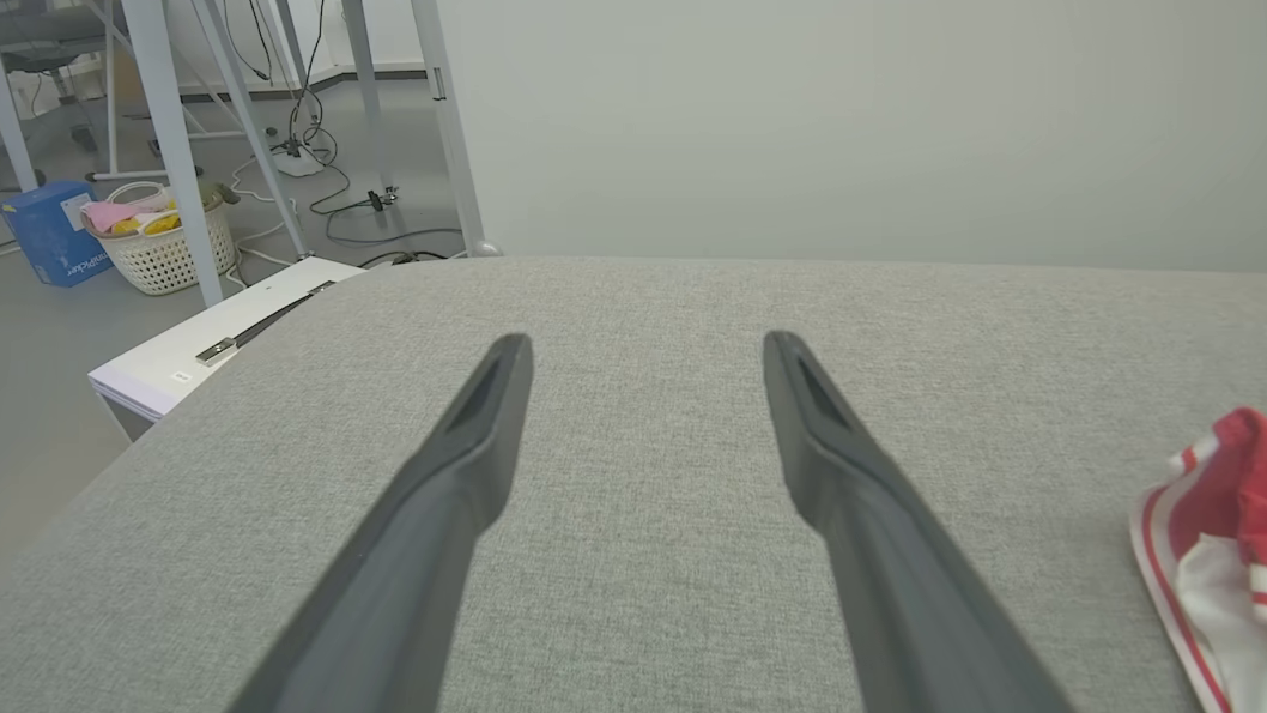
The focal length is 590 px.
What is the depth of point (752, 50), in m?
0.562
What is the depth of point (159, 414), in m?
0.646
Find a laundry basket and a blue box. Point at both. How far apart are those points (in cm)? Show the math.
Laundry basket: pixel (152, 258), depth ≈ 120.7 cm
Blue box: pixel (67, 258), depth ≈ 130.6 cm
Difference in the image plane ≈ 29.5 cm
Depth difference = 130.6 - 120.7 = 9.9 cm
Straight-line distance = √(difference in the image plane² + depth difference²) = √(29.5² + 9.9²) = 31.1 cm
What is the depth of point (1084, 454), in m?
0.245
